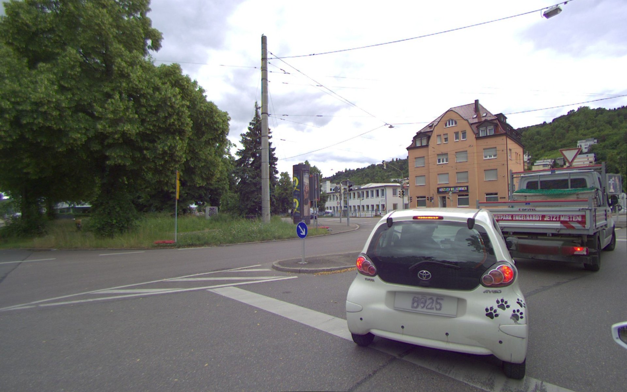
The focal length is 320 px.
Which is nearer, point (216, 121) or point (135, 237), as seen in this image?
point (135, 237)

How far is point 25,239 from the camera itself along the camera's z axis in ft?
62.1

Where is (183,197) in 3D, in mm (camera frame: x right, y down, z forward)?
(-14422, -127, 35043)

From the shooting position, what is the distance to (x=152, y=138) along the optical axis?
16.4 meters

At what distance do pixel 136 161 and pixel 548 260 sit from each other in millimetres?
19648

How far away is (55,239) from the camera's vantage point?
15.4 metres

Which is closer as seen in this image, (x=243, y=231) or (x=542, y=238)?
(x=542, y=238)

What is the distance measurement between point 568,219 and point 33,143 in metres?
21.6

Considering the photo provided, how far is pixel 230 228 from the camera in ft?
62.0

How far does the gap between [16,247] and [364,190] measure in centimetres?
6872

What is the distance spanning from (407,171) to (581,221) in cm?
5279

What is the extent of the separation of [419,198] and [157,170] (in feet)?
158

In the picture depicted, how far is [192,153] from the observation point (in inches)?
735

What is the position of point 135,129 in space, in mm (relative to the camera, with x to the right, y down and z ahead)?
(-8433, -3075, 15024)

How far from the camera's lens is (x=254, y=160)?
31.6m

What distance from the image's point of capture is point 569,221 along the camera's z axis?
638cm

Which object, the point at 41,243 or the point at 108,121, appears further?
the point at 41,243

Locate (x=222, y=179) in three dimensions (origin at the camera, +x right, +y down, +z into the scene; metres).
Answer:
(-11.05, -2.16, 37.85)

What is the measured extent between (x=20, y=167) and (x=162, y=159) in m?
10.5

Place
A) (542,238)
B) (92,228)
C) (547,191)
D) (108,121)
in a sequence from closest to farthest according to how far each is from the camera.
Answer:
(542,238)
(547,191)
(108,121)
(92,228)

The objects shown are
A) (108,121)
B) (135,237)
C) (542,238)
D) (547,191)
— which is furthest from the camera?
(135,237)

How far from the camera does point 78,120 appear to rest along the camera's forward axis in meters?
14.3

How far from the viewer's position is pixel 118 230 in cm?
1678
